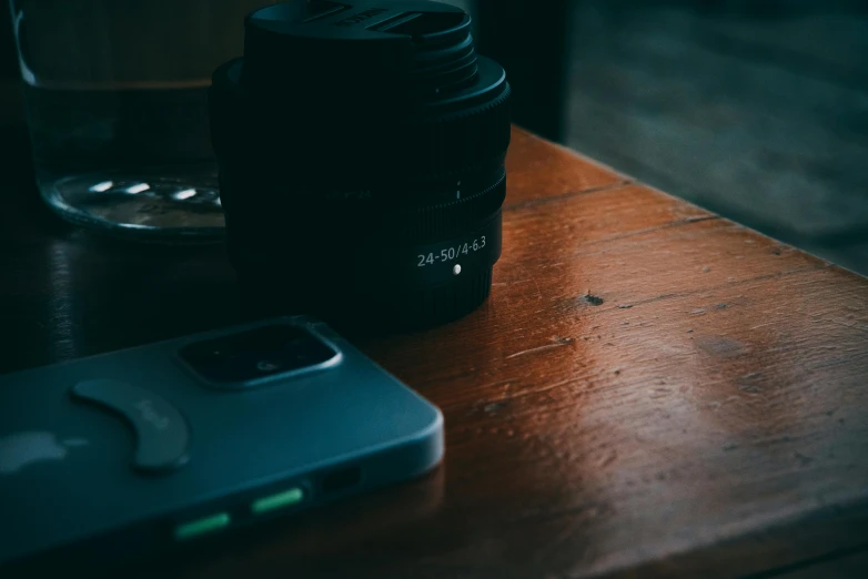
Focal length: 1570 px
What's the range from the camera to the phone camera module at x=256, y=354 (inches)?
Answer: 15 in
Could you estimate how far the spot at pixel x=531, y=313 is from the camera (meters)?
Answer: 0.42 m
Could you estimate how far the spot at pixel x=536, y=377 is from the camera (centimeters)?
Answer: 38 cm
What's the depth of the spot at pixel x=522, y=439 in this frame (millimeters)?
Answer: 354 mm
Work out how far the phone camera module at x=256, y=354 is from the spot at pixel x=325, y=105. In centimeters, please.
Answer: 6 cm
